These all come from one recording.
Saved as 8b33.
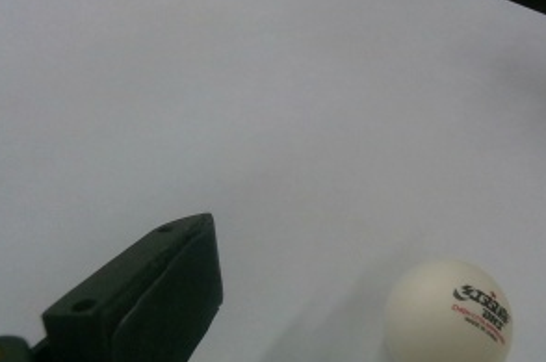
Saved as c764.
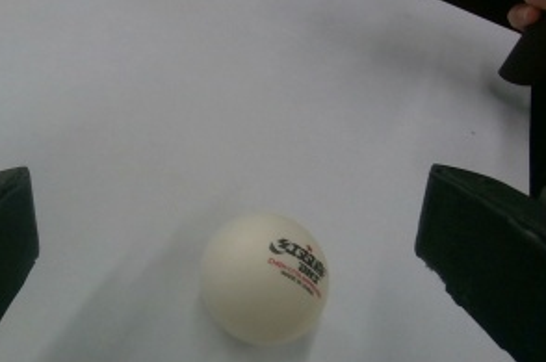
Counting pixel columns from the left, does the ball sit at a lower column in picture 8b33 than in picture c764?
No.
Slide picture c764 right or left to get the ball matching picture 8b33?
Right.
